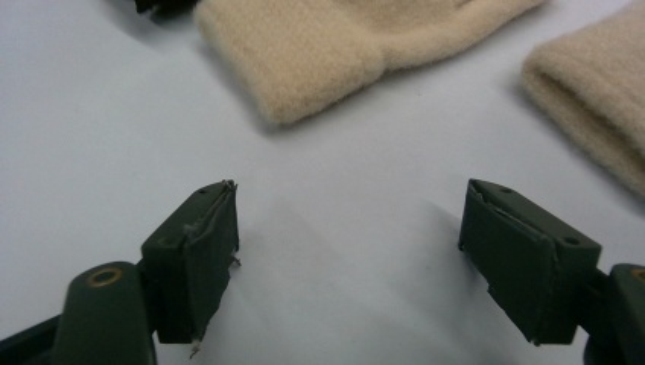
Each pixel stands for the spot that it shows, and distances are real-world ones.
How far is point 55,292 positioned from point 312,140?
98 millimetres

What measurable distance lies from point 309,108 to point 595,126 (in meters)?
0.104

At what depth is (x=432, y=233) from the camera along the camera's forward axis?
109mm

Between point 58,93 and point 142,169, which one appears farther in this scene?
point 58,93

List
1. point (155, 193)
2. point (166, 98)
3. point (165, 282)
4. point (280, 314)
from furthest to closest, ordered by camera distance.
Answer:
point (166, 98) → point (155, 193) → point (280, 314) → point (165, 282)

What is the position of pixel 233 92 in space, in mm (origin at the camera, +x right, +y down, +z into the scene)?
(-38, -39, 142)

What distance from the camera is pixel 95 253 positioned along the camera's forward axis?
0.108m

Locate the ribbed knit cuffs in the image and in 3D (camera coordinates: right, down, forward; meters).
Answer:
(320, 52), at (-0.001, -0.050, 0.128)

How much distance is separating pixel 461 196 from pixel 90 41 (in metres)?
0.184

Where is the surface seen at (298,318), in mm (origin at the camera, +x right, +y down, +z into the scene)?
(-7, 40, 97)

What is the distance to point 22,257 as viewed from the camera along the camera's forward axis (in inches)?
4.23

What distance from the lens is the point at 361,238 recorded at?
109mm

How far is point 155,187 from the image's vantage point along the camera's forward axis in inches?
4.71

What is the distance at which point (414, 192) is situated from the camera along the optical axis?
117 mm

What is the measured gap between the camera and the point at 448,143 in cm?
12.7

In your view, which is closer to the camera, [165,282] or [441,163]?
[165,282]

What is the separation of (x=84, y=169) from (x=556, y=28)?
21.9 cm

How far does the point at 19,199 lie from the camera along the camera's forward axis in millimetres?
118
